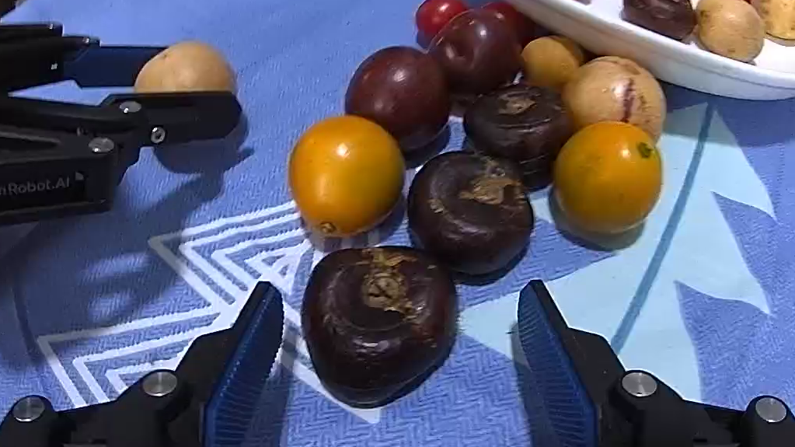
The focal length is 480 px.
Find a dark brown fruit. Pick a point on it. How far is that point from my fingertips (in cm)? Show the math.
Where the fingertips would meet: at (406, 300), depth ≈ 12.9 cm
Dark brown fruit: at (378, 323), depth ≈ 11.8 cm
Forward = object depth − fingertip depth = 11.8 − 12.9 = -1.1 cm
Right of the fingertips ≈ -0.7 cm
Down from the fingertips ≈ 0.3 cm
Straight-line distance = √(forward² + right² + down²) = √((-1.1)² + (-0.7)² + 0.3²) = 1.3 cm
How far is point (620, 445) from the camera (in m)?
0.063
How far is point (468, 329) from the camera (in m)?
0.137
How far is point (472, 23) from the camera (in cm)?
18.8
